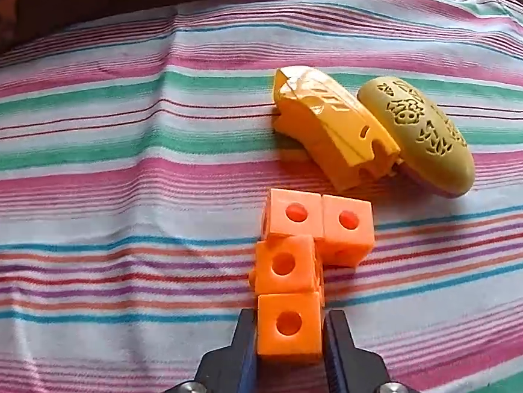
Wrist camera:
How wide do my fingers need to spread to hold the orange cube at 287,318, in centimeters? The orange cube at 287,318: about 1.9cm.
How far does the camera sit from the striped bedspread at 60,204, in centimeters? Depth: 14.1cm.
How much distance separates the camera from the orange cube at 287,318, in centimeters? Looks like 11.2cm.
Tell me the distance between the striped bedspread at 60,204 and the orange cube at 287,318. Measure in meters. approx 0.111m
